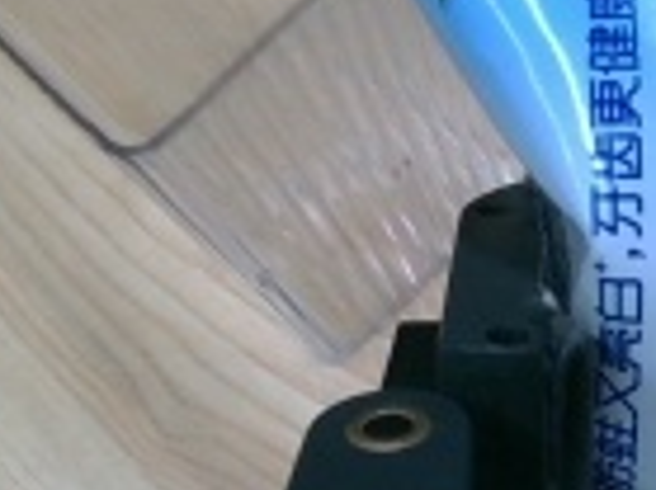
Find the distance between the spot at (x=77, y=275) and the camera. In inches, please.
Depth: 12.0 in.
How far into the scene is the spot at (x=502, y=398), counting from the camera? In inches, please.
Approximately 3.0 in.
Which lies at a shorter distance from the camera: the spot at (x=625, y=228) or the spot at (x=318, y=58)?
The spot at (x=625, y=228).
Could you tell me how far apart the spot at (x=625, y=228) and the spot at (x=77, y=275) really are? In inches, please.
roughly 9.7 in
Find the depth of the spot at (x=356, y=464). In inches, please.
2.8 in.
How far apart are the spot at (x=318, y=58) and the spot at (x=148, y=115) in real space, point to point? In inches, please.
About 5.3 in apart.
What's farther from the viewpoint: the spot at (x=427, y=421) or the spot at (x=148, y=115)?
My answer is the spot at (x=148, y=115).
